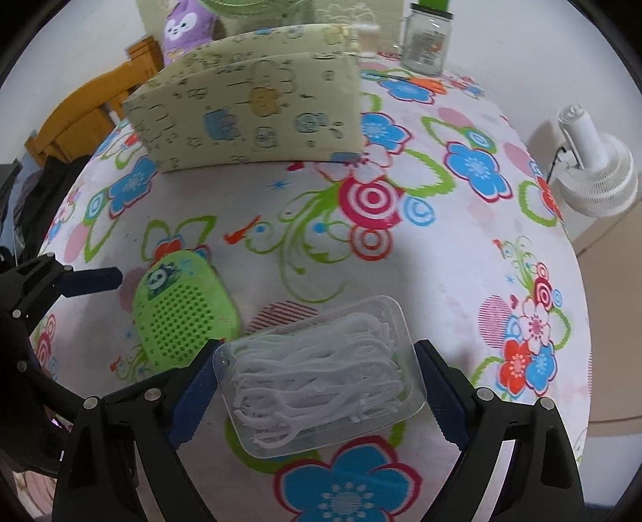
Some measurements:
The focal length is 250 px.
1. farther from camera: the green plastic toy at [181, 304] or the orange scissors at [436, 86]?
orange scissors
